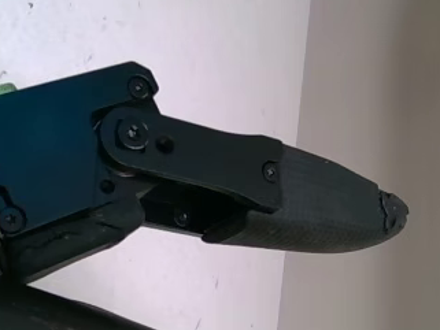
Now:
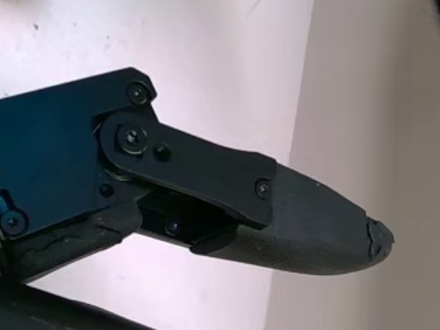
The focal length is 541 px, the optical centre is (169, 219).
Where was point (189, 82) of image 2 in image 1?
[190, 66]
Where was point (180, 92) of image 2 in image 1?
[181, 76]
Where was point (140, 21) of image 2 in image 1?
[137, 3]
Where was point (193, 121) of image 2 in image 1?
[196, 105]
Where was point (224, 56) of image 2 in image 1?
[224, 41]
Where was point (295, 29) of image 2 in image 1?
[295, 16]
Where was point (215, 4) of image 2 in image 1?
out of view
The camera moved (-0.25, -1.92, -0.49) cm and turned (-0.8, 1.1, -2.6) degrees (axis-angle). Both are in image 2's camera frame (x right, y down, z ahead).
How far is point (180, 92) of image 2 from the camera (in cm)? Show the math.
Same point in image 1: (181, 76)
Lens distortion: small
Without the rotation = (181, 76) rotated by (0.8, -1.1, 2.6) degrees = (177, 68)
Parallax in y = 68 - 92 = -24 px
Pixels from centre = 68 - 219 = -151 px
Depth = (focal length * move down - pixels from centre * move ahead) / parallax = (541 * (-1.92) - (-151) * (-0.49)) / (-24) = (-1038.72 - 73.99) / (-24) = -1112.71 / (-24) = 46.4 cm
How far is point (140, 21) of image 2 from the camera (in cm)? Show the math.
Same point in image 1: (137, 3)
Lens distortion: small
Without the rotation = (137, 3) rotated by (0.8, -1.1, 2.6) degrees = (136, -8)
Parallax in y = -8 - 21 = -29 px
Pixels from centre = -8 - 219 = -227 px
Depth = (focal length * move down - pixels from centre * move ahead) / parallax = (541 * (-1.92) - (-227) * (-0.49)) / (-29) = (-1038.72 - 111.23) / (-29) = -1149.95 / (-29) = 39.7 cm
